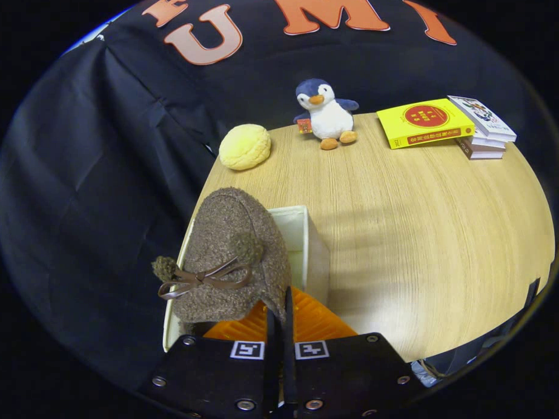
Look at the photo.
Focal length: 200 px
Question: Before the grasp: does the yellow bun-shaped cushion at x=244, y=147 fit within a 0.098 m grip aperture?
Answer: no

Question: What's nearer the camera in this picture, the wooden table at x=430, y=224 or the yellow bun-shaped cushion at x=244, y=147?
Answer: wooden table

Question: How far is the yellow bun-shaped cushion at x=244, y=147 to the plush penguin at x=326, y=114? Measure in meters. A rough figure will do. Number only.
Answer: 0.25

